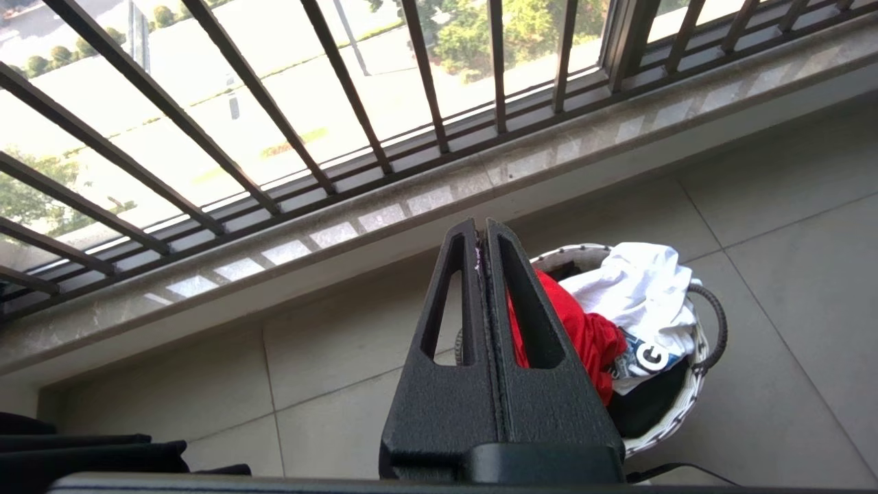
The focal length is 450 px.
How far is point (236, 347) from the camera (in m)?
1.267
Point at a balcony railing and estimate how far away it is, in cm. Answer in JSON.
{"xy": [645, 62], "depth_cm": 93.1}
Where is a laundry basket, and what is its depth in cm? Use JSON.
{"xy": [586, 254], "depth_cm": 84.4}
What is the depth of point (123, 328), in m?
1.030
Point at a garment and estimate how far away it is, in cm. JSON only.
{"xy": [632, 290], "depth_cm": 76.0}
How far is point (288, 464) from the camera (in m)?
1.131
